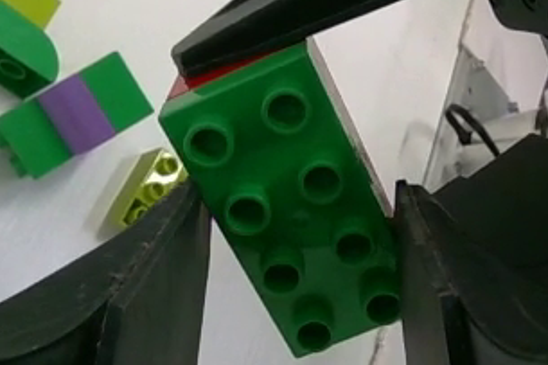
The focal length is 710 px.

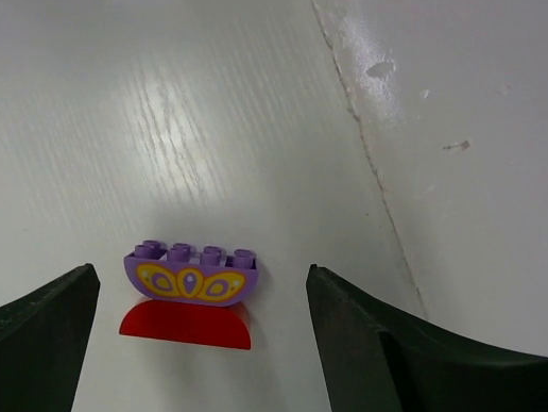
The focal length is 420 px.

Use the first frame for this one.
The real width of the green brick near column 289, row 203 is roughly 33 millimeters.
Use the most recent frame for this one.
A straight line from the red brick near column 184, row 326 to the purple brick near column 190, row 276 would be 28 millimeters long.
